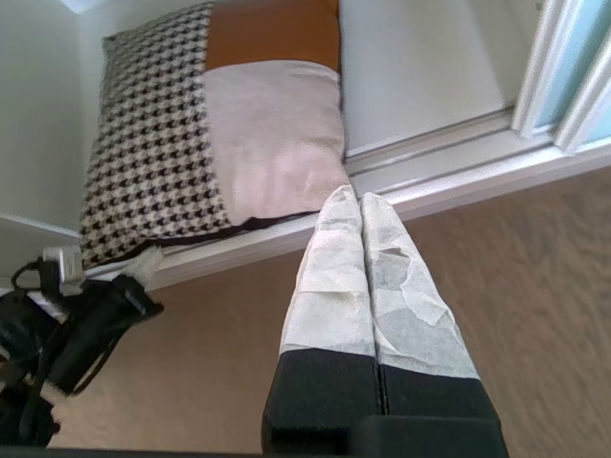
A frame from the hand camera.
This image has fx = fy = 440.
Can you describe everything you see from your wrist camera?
My closed gripper, black with pale tape wrapped around its fingers, points toward a cushion with a houndstooth section, a brown section and a pale section. The cushion sits in a white recess edged by sliding-door tracks, above a brown wood-look floor. Another black mechanical arm or gripper with cables is partly visible at the lower left.
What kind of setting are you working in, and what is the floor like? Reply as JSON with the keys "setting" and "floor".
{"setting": "indoors, in front of a white recess with sliding-door tracks, like a closet", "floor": "brown with a wood-grain look"}
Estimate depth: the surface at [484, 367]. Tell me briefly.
The surface at [484, 367] is at a depth of 0.622 meters.
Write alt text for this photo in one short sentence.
A robot gripper with tape-wrapped fingers points toward a patchwork cushion resting in a white recess with sliding-door tracks.
